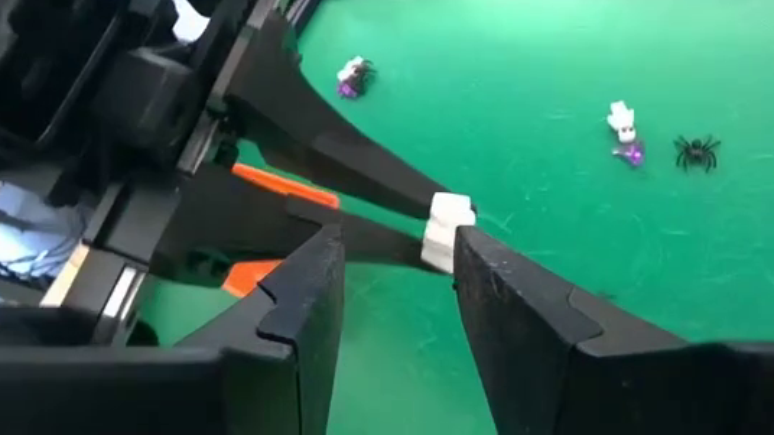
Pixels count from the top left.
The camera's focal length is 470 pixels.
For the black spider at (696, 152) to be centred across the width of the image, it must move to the left.
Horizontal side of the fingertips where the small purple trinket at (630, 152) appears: right
